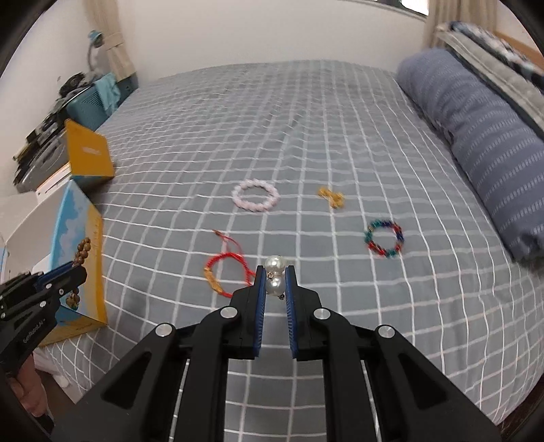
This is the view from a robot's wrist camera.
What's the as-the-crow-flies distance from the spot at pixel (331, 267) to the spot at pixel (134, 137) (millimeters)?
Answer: Approx. 736 mm
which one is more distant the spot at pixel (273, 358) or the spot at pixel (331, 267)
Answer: The spot at pixel (331, 267)
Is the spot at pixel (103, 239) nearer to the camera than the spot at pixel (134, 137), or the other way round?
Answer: The spot at pixel (103, 239)
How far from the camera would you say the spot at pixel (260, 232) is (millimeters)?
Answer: Approx. 290 mm
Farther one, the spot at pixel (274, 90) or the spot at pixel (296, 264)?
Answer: The spot at pixel (274, 90)
